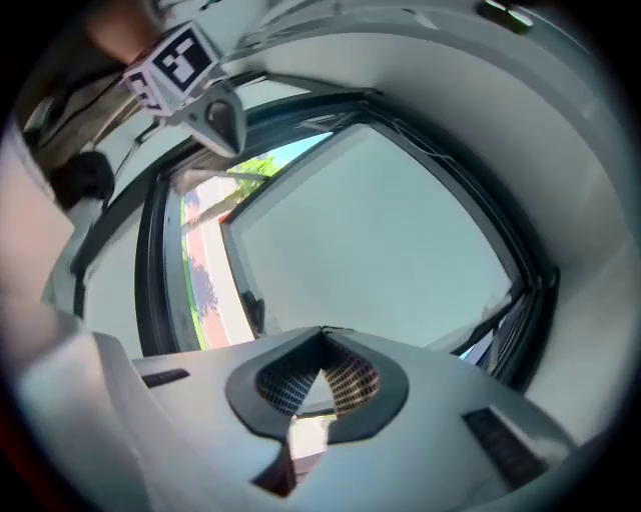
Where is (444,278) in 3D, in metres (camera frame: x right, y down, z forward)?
(0.329, 0.069, 0.338)

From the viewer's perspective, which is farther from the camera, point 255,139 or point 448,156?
point 255,139

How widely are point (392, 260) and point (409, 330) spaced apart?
7.62 inches

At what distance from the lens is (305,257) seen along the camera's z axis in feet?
1.545

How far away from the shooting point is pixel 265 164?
20.10 inches

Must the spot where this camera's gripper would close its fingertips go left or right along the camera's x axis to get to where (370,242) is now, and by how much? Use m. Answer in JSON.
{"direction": "right", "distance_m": 0.147}

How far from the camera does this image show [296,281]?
46.4cm

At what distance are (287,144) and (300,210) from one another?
263mm

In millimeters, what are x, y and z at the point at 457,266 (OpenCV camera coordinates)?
(372, 37, 331)

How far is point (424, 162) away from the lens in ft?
1.289

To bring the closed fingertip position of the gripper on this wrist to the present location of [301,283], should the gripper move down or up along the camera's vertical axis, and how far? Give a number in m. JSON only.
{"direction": "down", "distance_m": 0.041}

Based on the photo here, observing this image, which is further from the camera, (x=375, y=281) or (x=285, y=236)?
(x=285, y=236)

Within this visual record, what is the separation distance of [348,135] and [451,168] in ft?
1.295

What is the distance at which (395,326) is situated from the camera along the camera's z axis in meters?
0.352

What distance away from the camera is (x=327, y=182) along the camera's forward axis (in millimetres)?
503

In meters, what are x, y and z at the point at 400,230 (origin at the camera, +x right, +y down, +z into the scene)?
(0.225, -0.064, 0.400)

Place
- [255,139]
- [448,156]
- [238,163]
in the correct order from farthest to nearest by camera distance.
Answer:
[238,163], [255,139], [448,156]

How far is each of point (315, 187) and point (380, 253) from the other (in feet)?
1.035

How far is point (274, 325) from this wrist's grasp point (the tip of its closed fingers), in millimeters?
420

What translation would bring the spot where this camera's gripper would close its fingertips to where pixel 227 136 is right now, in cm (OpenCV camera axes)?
(-13.4, -23.0, 6.8)

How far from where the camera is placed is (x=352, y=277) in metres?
0.416

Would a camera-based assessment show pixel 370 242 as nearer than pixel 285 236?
Yes

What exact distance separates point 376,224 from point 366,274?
0.149 m

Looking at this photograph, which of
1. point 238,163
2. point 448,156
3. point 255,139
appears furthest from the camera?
point 238,163

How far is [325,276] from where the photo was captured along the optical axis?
44.0 centimetres

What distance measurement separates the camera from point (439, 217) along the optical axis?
0.371 meters

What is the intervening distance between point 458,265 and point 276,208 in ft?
2.025
